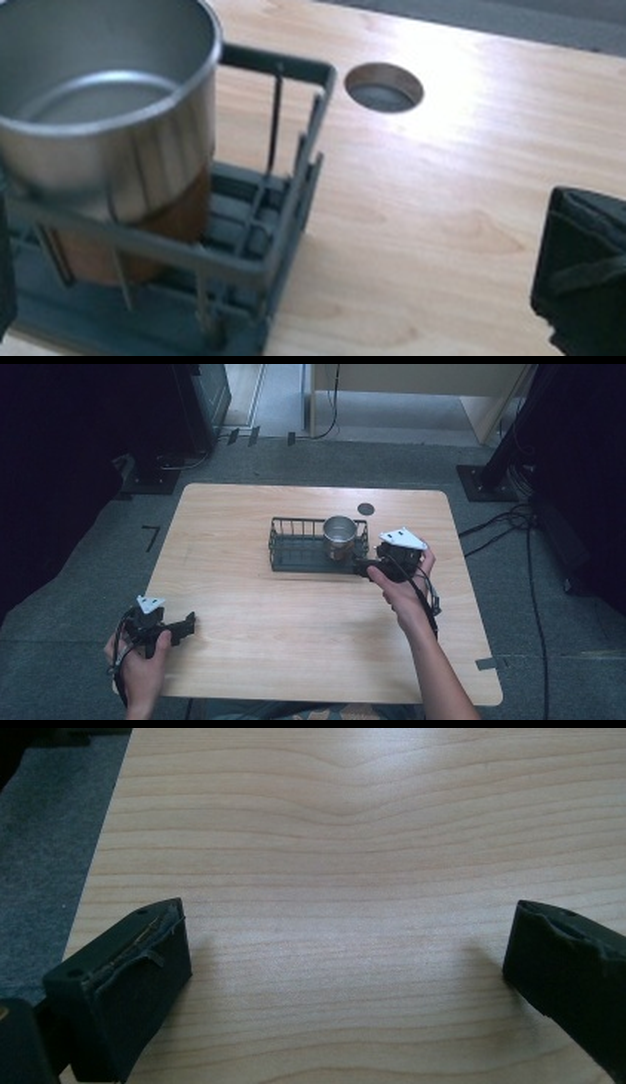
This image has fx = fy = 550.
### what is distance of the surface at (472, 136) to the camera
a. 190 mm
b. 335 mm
b

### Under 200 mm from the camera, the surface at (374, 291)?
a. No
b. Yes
a

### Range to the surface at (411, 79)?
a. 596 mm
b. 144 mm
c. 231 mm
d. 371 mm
d

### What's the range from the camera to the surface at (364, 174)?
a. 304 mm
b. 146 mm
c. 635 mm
a

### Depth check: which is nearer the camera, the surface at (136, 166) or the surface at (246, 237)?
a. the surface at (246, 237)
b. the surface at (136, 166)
b

